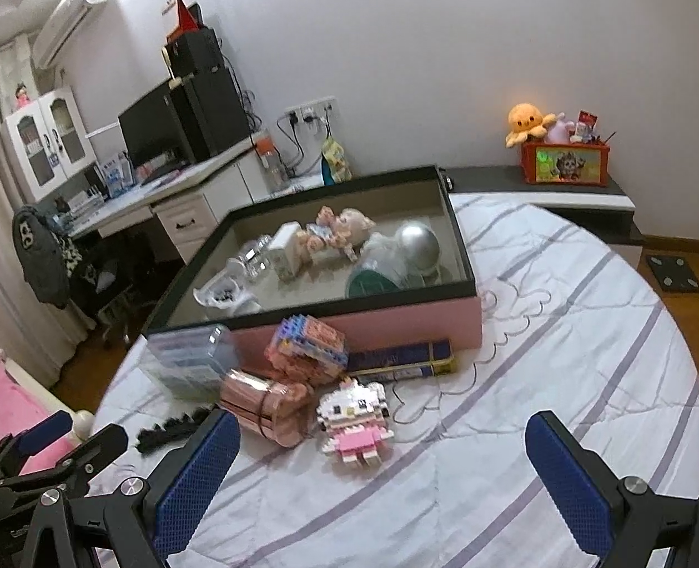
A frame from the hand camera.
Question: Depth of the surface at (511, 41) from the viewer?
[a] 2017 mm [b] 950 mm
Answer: b

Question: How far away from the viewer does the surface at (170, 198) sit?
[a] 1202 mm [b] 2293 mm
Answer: a

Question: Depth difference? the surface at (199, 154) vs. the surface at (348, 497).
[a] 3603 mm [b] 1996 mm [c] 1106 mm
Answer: c

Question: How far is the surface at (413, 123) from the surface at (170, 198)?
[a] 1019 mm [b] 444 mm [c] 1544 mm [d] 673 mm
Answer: a

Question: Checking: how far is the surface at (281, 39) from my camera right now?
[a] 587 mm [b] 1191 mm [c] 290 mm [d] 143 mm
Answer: b

